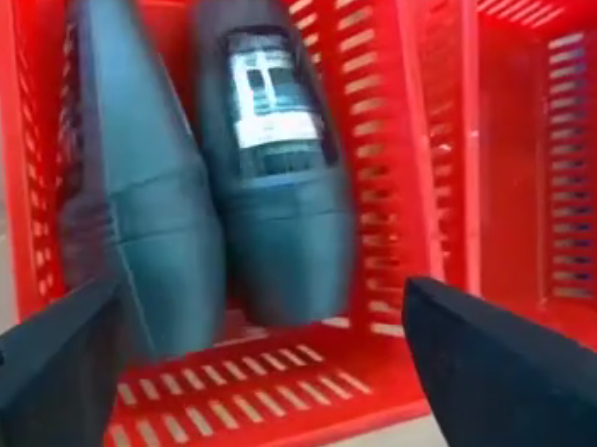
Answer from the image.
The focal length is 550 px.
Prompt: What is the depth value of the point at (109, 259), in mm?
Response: 136 millimeters

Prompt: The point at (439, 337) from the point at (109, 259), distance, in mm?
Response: 82 millimeters

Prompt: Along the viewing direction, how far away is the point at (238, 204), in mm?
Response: 160 millimeters

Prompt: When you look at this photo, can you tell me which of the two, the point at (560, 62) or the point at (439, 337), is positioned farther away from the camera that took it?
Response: the point at (560, 62)

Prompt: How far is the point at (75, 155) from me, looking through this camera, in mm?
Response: 142 millimeters

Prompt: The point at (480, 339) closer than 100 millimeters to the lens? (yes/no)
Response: yes

